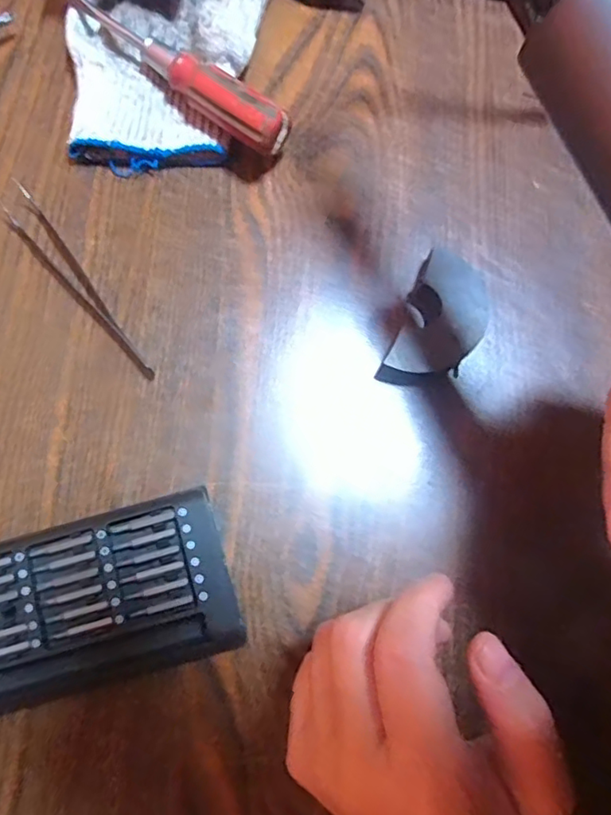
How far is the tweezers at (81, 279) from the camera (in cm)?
27.4
